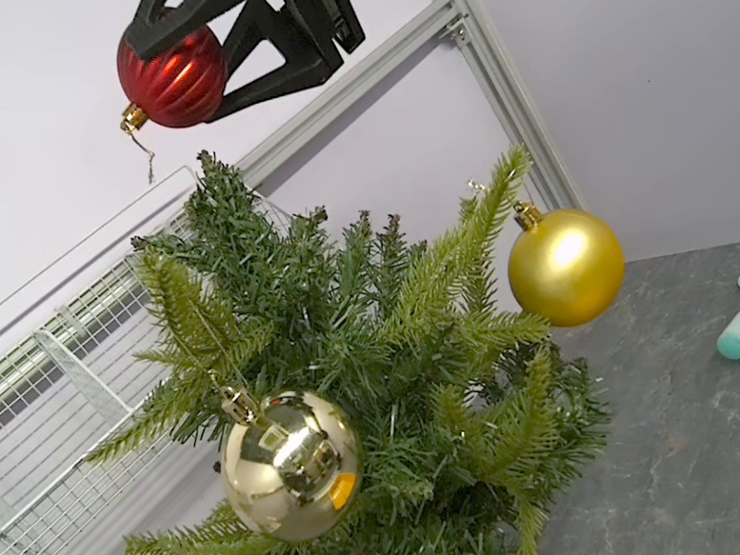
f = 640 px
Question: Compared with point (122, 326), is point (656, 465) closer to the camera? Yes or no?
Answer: yes

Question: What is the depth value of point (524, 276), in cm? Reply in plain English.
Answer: Roughly 32.8cm.

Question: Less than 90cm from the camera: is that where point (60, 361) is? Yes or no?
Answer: yes

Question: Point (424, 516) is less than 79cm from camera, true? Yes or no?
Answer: yes

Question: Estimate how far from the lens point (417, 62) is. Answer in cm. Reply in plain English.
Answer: 87.8cm from the camera.

